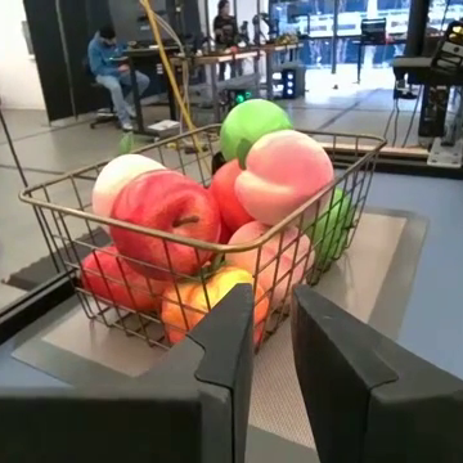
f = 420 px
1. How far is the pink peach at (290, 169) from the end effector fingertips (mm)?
I estimate 215 mm.
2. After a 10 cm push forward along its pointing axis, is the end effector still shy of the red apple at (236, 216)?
Yes.
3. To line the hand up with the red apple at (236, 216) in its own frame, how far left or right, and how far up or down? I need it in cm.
You'd move 1.0 cm left and 5.4 cm down.
